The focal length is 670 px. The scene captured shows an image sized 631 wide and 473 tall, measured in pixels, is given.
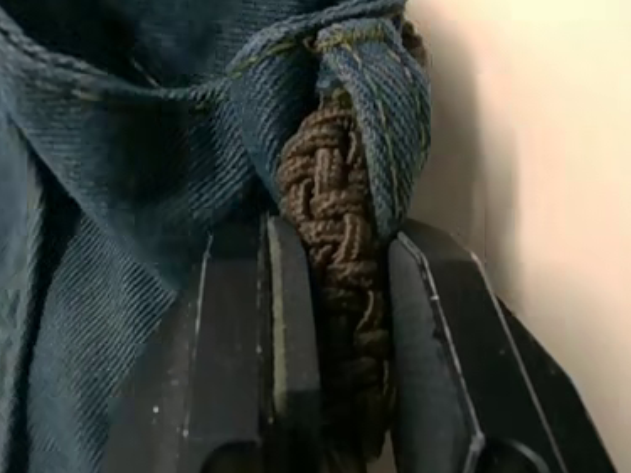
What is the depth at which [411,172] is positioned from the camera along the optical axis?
92 mm

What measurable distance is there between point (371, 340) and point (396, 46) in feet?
0.151

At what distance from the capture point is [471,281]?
0.074 m

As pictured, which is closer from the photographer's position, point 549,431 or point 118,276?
point 549,431

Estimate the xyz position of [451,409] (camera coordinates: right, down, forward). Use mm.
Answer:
(13, 16, 63)

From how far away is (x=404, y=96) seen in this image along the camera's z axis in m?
0.094

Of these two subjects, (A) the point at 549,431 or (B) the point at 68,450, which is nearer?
(A) the point at 549,431

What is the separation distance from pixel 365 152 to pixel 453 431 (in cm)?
3.9

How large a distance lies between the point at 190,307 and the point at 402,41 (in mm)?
62

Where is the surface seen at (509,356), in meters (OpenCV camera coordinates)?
(0.019, 0.012, 0.067)

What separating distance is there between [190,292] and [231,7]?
67 mm

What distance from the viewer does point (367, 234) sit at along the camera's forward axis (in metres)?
0.083

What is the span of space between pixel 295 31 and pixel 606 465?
0.068m

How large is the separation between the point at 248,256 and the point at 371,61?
38 millimetres

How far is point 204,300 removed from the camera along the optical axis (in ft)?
0.224

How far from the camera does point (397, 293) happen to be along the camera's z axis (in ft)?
0.258

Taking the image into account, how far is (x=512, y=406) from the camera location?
2.43 inches

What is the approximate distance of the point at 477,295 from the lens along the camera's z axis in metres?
0.072

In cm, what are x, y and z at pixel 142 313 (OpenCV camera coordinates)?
(-2.8, 1.3, 10.8)

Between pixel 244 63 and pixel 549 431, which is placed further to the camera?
pixel 244 63

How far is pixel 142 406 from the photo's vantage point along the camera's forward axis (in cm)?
6.3
